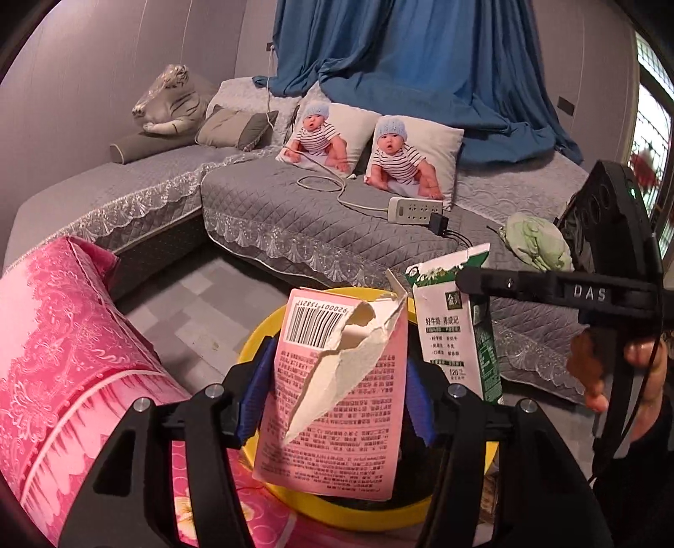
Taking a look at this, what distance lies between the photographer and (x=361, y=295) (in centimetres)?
31.6

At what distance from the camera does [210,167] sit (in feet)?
3.212

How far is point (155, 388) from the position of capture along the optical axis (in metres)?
0.174

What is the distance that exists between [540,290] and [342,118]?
1189 mm

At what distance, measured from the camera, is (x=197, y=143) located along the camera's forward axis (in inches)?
54.93

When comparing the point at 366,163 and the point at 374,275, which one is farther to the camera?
the point at 366,163

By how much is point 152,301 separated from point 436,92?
1699mm

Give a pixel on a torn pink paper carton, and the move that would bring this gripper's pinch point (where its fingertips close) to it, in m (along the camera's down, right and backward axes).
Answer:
[337,405], offset (0.019, 0.000, 0.033)

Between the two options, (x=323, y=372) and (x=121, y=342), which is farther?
(x=121, y=342)

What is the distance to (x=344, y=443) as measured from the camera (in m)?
0.091

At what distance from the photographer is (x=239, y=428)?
0.207ft

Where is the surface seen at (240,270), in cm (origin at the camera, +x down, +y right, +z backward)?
(-1.6, -44.7, -114.7)

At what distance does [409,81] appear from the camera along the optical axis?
1125mm

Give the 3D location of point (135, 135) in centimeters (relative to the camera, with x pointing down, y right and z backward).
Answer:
(-85.4, -124.9, -105.9)

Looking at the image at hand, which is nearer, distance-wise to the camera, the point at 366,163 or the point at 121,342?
the point at 121,342

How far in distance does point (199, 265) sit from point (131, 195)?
499 millimetres

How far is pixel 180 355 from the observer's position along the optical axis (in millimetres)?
744

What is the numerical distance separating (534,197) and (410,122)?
2.213ft
